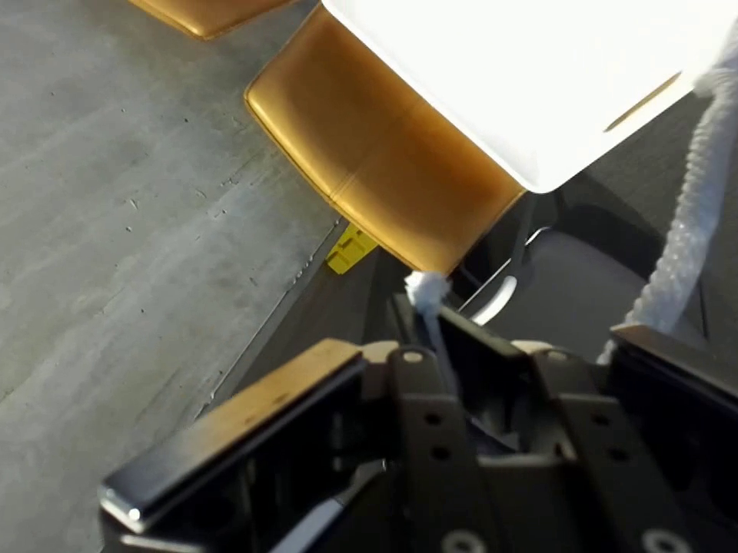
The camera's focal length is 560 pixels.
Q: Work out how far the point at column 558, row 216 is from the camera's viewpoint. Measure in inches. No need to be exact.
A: 57in
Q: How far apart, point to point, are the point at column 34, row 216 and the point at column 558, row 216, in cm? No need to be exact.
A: 120cm
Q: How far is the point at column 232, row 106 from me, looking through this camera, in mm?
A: 847mm
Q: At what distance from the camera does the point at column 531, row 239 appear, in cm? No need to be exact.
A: 130cm
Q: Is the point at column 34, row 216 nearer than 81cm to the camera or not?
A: yes
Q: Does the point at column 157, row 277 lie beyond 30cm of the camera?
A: yes
